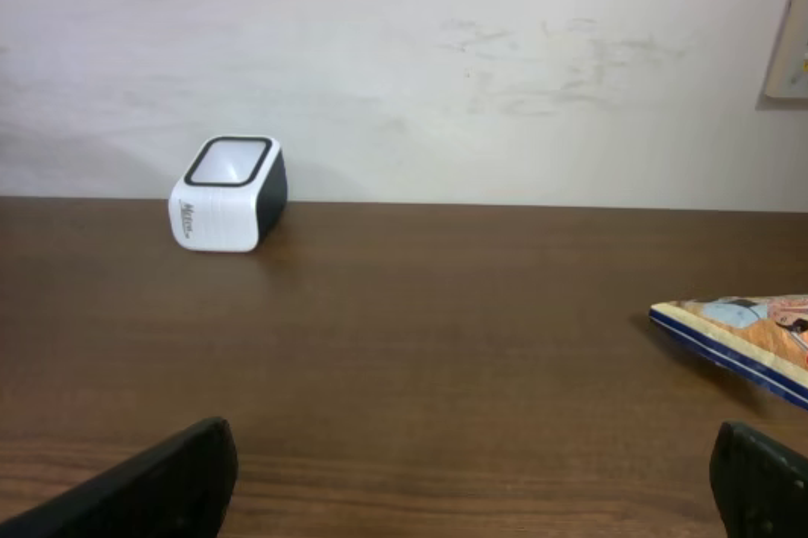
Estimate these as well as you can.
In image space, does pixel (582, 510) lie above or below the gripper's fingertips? In the 2D image, pixel (582, 510) is below the gripper's fingertips.
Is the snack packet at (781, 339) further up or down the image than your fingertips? In the image, the snack packet at (781, 339) appears further up.
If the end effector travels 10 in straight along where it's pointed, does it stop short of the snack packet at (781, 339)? no
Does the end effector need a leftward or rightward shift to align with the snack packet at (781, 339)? Right, no doubt.
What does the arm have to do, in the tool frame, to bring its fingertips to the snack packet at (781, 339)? You'd move 7.6 in to the right, 3.9 in down and 7.4 in forward.
